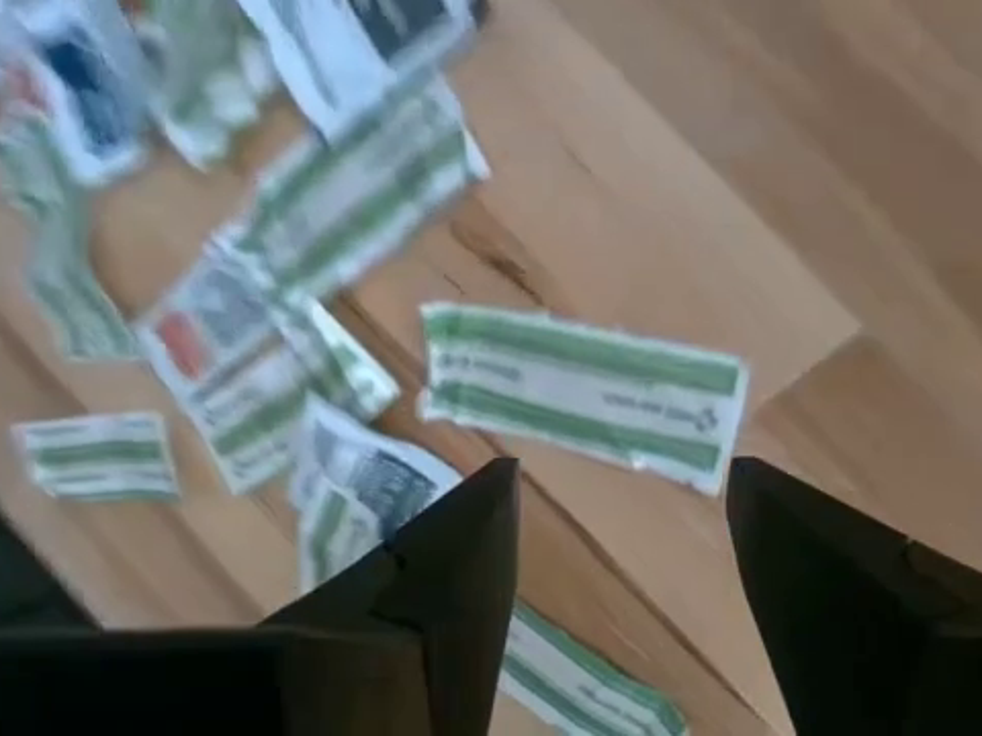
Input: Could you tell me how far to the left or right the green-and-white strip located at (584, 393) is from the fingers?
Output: 7 mm left
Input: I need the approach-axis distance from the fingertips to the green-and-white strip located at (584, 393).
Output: 58 mm
